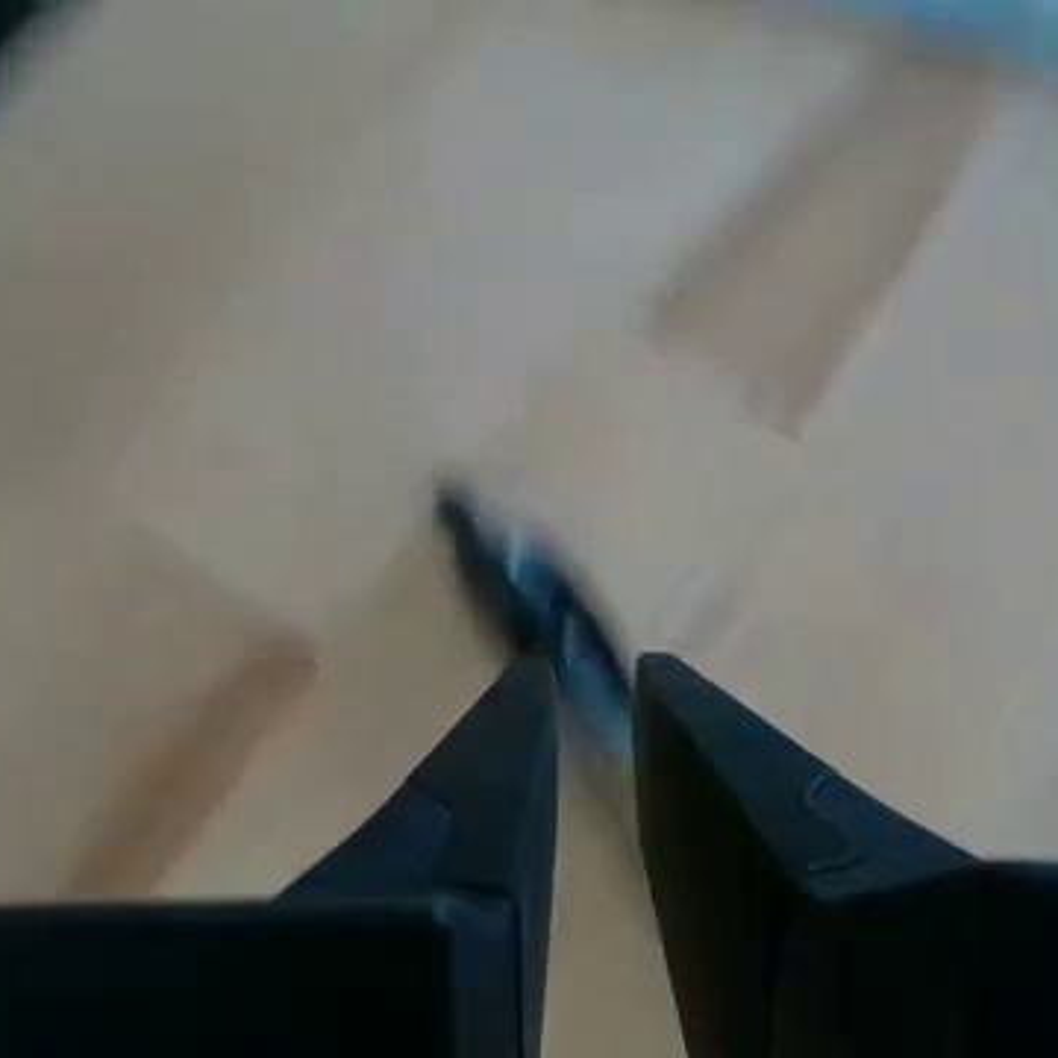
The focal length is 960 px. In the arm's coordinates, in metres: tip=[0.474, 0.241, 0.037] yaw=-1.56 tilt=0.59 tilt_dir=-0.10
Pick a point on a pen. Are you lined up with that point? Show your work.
Pen: at (524, 589)
Going straight down, the gripper lands at: (548, 705)
Error right in the image ≈ -0.004 m
Error up in the image ≈ 0.017 m
Image right, in the arm's axes = (cos(yaw), sin(yaw)) = (cos(-1.56), sin(-1.56)) = (0.011, -1.000)
Image up, in the arm's axes = (-sin(yaw), cos(yaw)) = (1.000, 0.011)
Move = error right × image right + error up × image up = -0.004 × (0.011, -1.000) + 0.017 × (1.000, 0.011) = (0.017, 0.004) m
New position = tip + move = (0.474, 0.241) + (0.017, 0.004) = (0.491, 0.245) m
Distance to move = √(0.017² + 0.004²) = 0.017 m
Lined up (within 0.02 m)? 0.017 < 0.02, so yes
